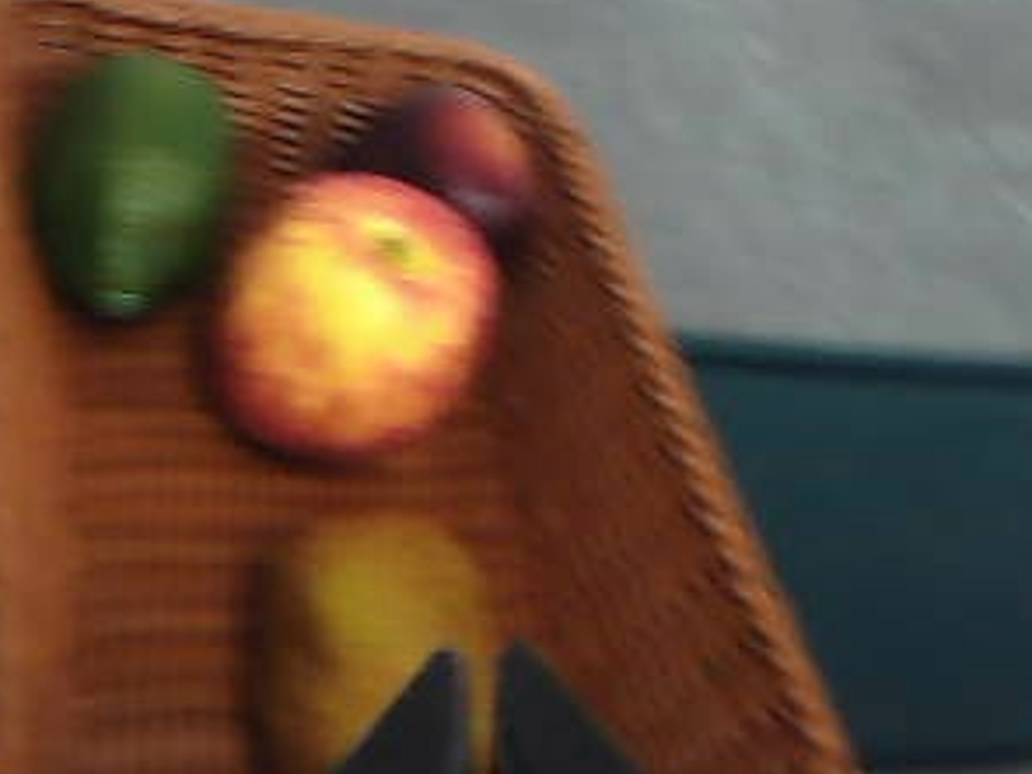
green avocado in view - True.
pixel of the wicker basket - (5, 628)
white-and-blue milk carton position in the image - White-and-blue milk carton not visible.
